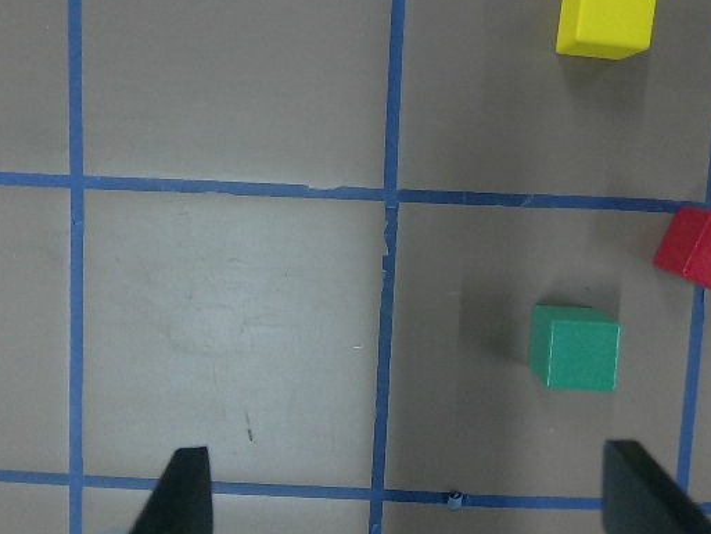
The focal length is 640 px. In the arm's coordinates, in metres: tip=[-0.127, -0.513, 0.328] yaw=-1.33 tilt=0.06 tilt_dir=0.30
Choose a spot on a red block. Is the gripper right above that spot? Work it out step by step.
Red block: at (710, 248)
Going straight down, the gripper lands at: (373, 278)
Offset right in the picture ≈ 0.232 m
Offset up in the picture ≈ 0.021 m
Picture right, in the arm's axes = (cos(yaw), sin(yaw)) = (cos(-1.33), sin(-1.33)) = (0.238, -0.971)
Picture up, in the arm's axes = (-sin(yaw), cos(yaw)) = (0.971, 0.238)
Move = offset right · picture right + offset up · picture up = 0.232 · (0.238, -0.971) + 0.021 · (0.971, 0.238) = (0.076, -0.220) m
Goal = tip + move = (-0.127, -0.513) + (0.076, -0.220) = (-0.051, -0.733) m
Distance to move = √(0.076² + (-0.220)²) = 0.233 m
Lined up (within 0.02 m)? 0.233 ≥ 0.02, so no
